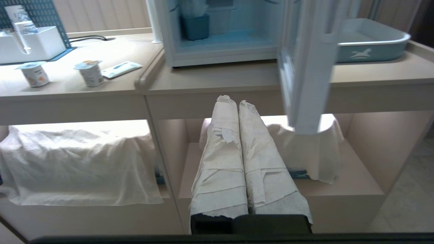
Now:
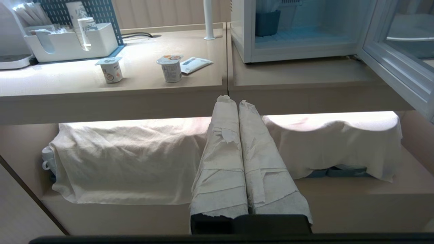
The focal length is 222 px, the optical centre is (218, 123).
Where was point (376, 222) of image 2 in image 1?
[321, 223]
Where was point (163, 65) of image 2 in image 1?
[80, 70]
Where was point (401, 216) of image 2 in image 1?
[344, 217]
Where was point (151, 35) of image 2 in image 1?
[105, 38]
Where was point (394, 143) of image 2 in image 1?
[331, 145]
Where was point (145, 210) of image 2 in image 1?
[91, 211]
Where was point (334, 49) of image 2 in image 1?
[256, 54]
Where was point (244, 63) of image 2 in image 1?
[172, 67]
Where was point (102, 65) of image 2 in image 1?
[22, 69]
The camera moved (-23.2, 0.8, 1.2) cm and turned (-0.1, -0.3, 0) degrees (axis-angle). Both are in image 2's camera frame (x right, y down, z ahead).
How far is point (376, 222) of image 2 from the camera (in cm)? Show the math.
Match in image 1: (321, 223)
Lens distortion: small
Corrected for the turn = (321, 223) rotated by (0.1, 0.3, 0) degrees = (322, 223)
Parallax in x = 322 - 376 = -54 px
Pixels from centre = 322 - 218 = 104 px
Depth = (focal length · move right - pixels from centre · move ahead) / parallax = (222 · (-23.2) - 104 · 1.2) / (-54) = (-5150.4 - 124.8) / (-54) = -5275.2 / (-54) = 97.7 cm
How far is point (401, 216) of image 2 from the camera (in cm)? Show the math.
Match in image 1: (344, 217)
Lens distortion: small
Corrected for the turn = (344, 217) rotated by (0.1, 0.3, 0) degrees = (345, 217)
Parallax in x = 345 - 401 = -56 px
Pixels from centre = 345 - 218 = 127 px
Depth = (focal length · move right - pixels from centre · move ahead) / parallax = (222 · (-23.2) - 127 · 1.2) / (-56) = (-5150.4 - 152.4) / (-56) = -5302.8 / (-56) = 94.7 cm
